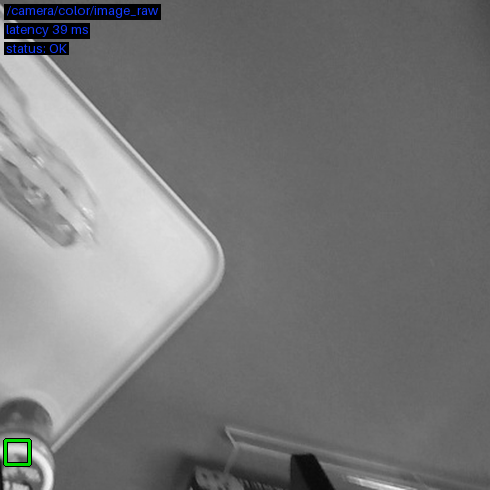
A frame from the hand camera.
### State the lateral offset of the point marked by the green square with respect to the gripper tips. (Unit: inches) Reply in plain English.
The left/right gap between the gripper fingers and the point marked by the green square measures 4.1 in to the left.

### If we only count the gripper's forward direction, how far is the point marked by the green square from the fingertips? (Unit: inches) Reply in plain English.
Moving straight along its axis, the tool tip reaches the level of the point marked by the green square after 6.6 in.

